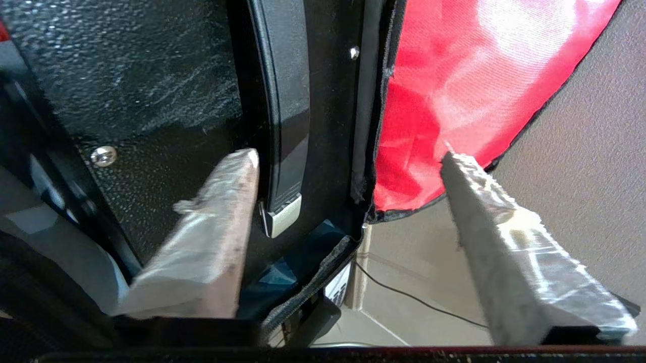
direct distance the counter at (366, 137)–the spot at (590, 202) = no counter visible
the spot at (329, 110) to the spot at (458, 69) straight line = 10 cm
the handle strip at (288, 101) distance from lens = 15 cm
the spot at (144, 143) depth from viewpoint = 12 cm
